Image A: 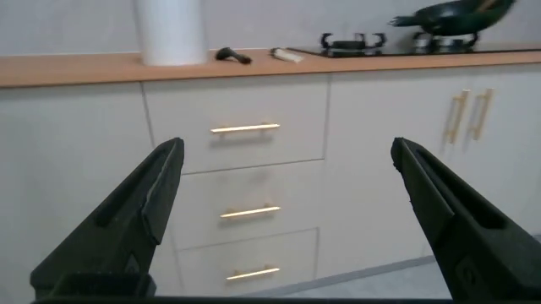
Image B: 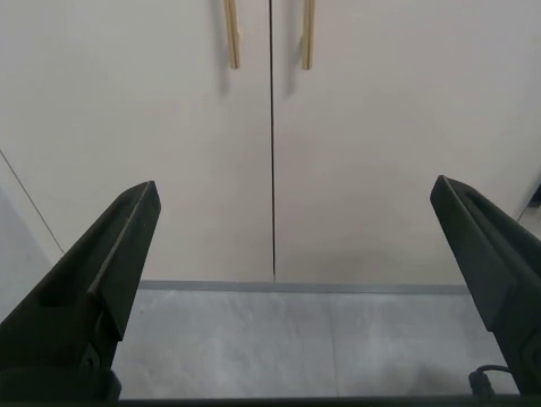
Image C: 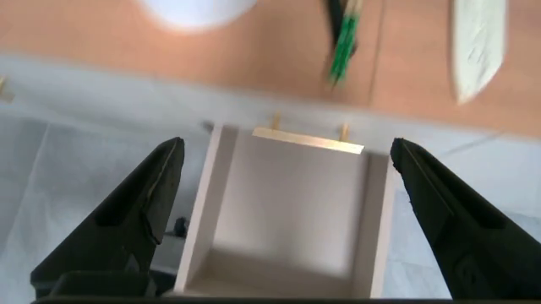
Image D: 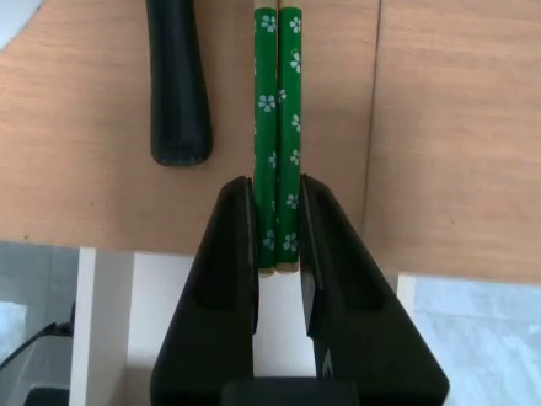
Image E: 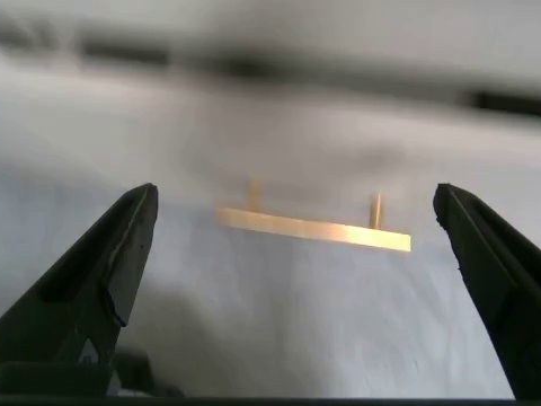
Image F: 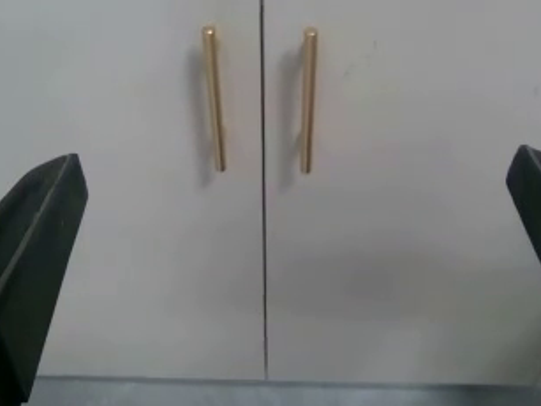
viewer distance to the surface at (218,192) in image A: 69 centimetres
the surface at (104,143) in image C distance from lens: 109 centimetres
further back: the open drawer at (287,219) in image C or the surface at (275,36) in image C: the open drawer at (287,219) in image C
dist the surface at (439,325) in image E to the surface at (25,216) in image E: 82 centimetres
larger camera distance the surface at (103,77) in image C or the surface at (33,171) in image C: the surface at (33,171) in image C
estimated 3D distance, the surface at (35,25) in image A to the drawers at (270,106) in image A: 88 centimetres
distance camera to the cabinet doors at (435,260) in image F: 67 centimetres
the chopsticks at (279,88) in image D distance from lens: 14 centimetres
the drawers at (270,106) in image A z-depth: 63 centimetres
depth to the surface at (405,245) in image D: 16 centimetres
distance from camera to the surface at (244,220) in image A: 75 centimetres
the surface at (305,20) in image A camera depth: 111 centimetres
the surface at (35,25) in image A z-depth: 90 centimetres
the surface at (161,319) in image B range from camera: 78 centimetres
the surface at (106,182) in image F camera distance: 58 centimetres
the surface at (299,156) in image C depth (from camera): 64 centimetres
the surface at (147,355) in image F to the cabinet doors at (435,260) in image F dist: 42 centimetres
